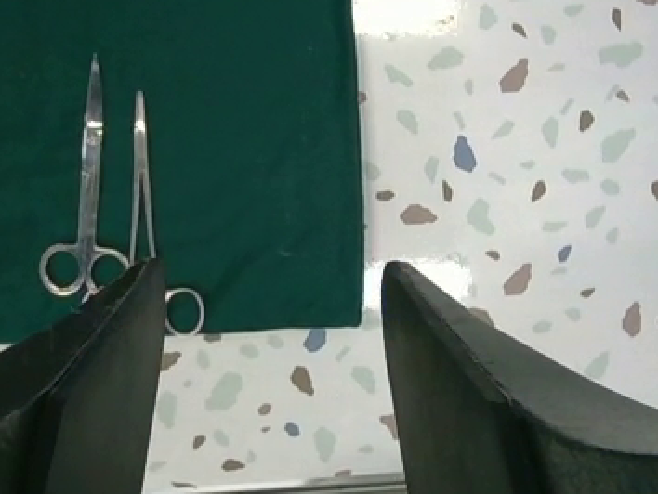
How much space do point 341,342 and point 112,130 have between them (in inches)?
7.11

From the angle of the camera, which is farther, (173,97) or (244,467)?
(244,467)

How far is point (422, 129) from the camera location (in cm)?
42.2

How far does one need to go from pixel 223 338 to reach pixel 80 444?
1.142 ft

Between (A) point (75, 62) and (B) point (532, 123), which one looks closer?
(A) point (75, 62)

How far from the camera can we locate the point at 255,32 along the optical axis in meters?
0.399

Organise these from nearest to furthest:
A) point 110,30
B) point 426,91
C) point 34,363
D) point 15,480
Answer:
point 15,480
point 34,363
point 110,30
point 426,91

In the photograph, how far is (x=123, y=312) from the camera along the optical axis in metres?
0.112

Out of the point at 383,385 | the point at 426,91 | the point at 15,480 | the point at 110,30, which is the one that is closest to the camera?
the point at 15,480

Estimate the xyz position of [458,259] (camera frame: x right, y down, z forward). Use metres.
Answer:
(0.075, 0.007, 0.437)

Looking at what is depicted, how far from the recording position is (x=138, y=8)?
0.391 m

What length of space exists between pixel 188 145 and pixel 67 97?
7.3 cm

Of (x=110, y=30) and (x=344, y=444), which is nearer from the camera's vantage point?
(x=110, y=30)

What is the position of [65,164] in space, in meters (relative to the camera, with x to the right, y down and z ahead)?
(-0.148, -0.046, 0.401)

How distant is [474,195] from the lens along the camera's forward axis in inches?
16.99

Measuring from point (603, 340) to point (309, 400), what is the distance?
0.180m

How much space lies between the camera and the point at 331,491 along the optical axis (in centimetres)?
45.5

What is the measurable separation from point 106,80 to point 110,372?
1.078ft

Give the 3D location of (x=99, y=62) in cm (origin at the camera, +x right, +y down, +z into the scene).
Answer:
(-12.8, -10.3, 39.4)

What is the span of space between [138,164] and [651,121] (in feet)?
0.978

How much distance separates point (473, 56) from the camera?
0.417 m

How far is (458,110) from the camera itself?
1.384ft

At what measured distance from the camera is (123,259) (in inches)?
16.17
